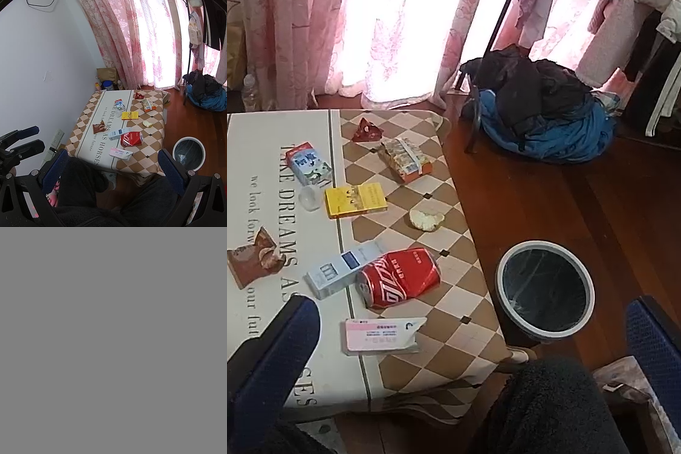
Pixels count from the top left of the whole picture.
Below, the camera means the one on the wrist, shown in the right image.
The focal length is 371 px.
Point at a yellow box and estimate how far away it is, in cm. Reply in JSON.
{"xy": [354, 200], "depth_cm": 61.2}
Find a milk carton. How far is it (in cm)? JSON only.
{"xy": [307, 164], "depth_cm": 60.6}
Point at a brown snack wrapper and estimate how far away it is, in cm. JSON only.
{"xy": [253, 264], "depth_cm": 47.7}
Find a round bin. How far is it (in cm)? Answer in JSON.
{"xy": [545, 297], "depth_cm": 98.5}
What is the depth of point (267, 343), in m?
0.082
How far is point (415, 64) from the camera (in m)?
1.375
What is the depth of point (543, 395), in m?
0.434
